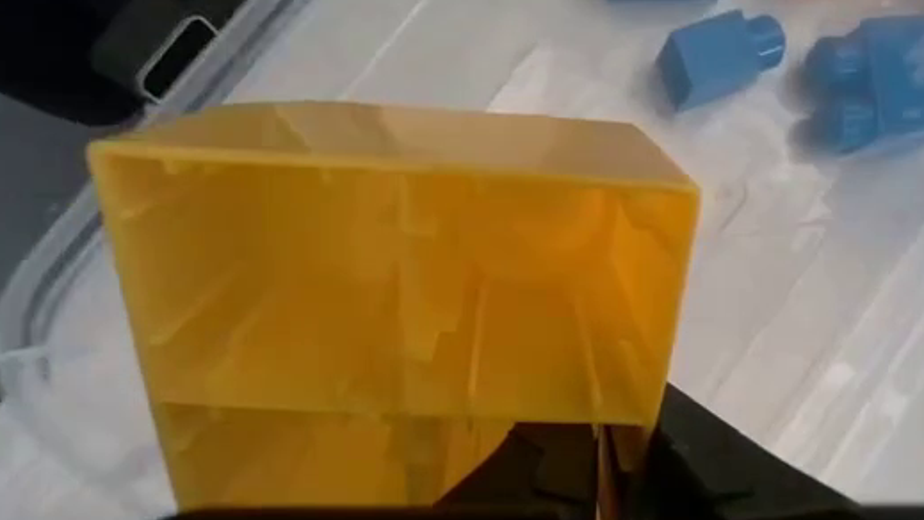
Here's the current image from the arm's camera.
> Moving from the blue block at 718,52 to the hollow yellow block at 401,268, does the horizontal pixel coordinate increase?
No.
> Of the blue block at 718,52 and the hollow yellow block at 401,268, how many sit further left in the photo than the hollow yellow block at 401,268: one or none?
None.
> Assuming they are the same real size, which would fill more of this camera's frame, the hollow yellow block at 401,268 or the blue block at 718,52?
The hollow yellow block.
